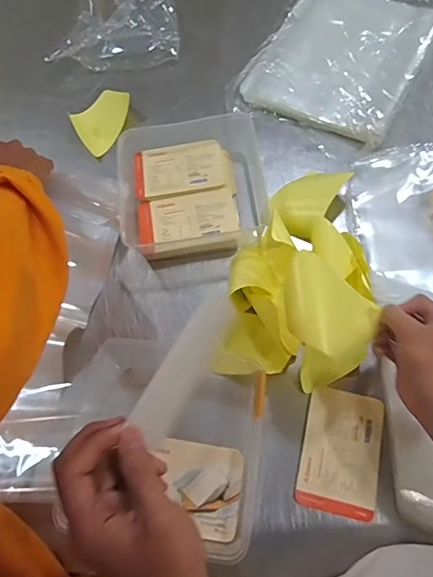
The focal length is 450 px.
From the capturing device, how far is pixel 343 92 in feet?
2.03

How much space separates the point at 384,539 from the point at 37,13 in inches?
41.62

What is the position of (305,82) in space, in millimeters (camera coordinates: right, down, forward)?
(126, -291, 609)

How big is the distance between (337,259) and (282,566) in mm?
358

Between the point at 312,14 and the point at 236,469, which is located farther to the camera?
the point at 312,14

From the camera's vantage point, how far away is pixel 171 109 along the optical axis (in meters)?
0.72

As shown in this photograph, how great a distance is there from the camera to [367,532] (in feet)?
1.57

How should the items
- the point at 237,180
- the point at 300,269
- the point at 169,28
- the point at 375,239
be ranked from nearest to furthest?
the point at 300,269 < the point at 375,239 < the point at 237,180 < the point at 169,28

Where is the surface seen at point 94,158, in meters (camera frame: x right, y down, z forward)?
(-0.196, -0.209, 0.711)

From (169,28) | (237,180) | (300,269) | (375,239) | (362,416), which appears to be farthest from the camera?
(169,28)

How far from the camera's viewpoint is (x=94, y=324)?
597 millimetres

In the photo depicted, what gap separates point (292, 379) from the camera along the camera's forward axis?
0.55 meters

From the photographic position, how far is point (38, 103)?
2.509 feet

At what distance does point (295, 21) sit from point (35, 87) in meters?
0.47

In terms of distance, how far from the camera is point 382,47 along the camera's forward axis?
0.69 m

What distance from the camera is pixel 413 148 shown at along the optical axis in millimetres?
643

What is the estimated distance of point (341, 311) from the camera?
1.489 feet

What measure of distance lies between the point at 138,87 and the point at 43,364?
0.48 meters

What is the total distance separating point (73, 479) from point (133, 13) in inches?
31.71

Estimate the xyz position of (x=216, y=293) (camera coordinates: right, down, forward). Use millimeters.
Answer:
(1, 6, 596)

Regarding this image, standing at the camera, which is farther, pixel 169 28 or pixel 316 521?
pixel 169 28

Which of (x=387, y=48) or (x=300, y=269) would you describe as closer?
(x=300, y=269)

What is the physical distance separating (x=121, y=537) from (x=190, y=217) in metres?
0.43
